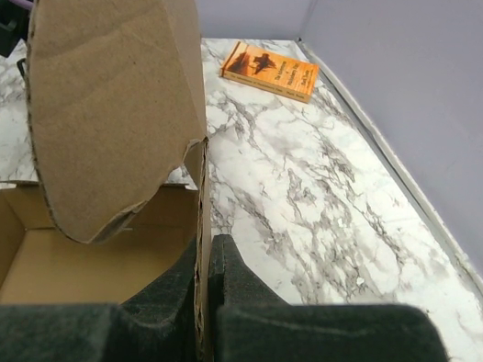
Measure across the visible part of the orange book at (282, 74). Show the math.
Physical span ~ 17.1 cm
Edge pixels: (227, 58), (313, 84)
Span in pixels = sqrt((313 - 227)**2 + (84 - 58)**2) = 90 px
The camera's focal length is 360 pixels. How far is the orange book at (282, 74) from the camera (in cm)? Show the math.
Depth = focal length * physical span / span in pixels = 360 * 17.1 / 90 = 68.4 cm
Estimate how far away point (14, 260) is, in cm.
37.4
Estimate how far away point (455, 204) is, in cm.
51.1
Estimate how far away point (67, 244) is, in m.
0.395
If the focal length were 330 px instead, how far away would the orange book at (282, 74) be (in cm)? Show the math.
Depth = focal length * physical span / span in pixels = 330 * 17.1 / 90 = 62.7 cm
